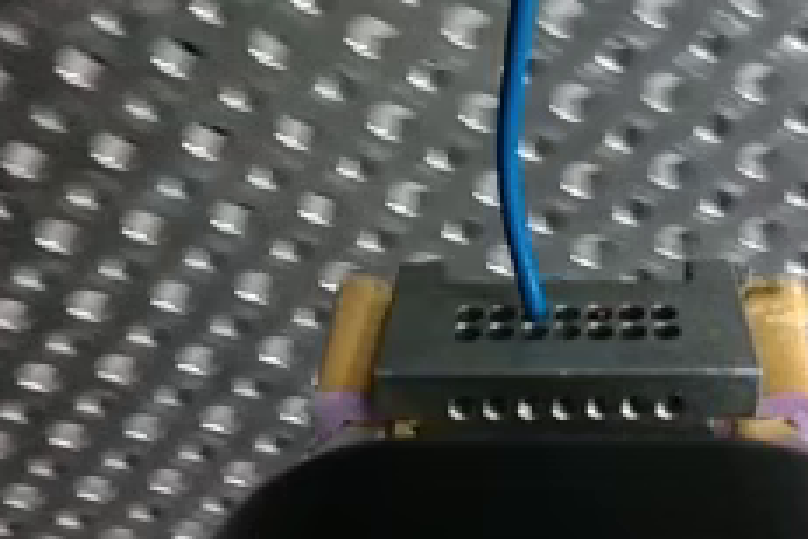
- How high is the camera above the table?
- About 7.9 inches.
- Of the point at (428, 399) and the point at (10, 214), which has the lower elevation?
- The point at (10, 214).
